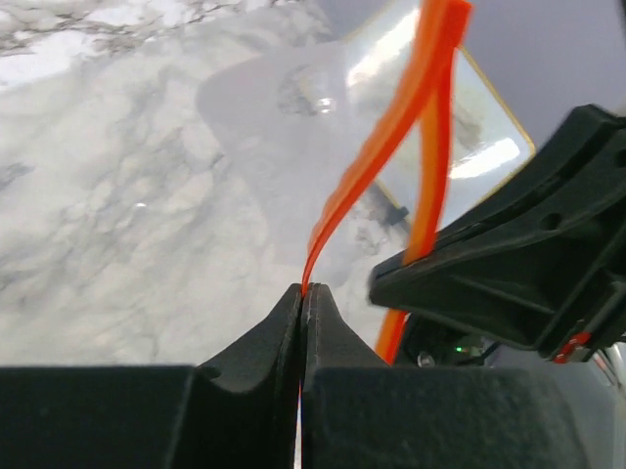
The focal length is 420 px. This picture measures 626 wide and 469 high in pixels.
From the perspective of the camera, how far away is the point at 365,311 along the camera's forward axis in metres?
0.519

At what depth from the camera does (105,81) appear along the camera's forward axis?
1.407ft

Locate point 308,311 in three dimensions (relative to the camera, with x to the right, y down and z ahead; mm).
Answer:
(-1, 20, 113)

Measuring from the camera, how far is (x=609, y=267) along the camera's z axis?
0.167 m

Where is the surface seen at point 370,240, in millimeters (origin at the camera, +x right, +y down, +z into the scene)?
(78, 9, 574)

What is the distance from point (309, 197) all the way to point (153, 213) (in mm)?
199

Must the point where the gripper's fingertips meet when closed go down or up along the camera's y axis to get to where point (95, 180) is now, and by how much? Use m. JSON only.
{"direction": "up", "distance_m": 0.069}

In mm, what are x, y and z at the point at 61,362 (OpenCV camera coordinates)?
(-187, 96, 317)

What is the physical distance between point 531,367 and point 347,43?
1.921 ft

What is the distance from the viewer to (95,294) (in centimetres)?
34.9

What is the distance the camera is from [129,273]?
0.372 meters

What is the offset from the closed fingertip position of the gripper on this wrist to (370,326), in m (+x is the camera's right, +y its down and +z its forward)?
(0.073, 0.093, 0.365)

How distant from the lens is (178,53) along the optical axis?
1.640ft

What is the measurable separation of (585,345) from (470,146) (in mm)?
457

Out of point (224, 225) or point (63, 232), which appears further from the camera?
point (224, 225)

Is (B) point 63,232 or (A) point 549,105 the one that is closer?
(B) point 63,232

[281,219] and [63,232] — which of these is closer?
[63,232]

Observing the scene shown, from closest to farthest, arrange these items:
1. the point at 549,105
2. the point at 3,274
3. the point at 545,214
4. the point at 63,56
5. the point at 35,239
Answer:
the point at 545,214
the point at 3,274
the point at 35,239
the point at 63,56
the point at 549,105

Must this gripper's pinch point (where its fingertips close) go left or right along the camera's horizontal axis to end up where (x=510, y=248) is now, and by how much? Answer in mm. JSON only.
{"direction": "right", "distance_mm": 83}

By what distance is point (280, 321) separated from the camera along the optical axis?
105mm

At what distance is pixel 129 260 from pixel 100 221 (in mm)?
42

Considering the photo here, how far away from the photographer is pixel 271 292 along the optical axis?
450 millimetres

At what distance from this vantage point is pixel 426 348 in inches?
21.68

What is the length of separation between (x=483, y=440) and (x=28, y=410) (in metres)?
0.034

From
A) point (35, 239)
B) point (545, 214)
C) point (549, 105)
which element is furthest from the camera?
point (549, 105)

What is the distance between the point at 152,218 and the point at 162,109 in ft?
0.425

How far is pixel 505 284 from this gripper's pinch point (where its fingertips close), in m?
0.095
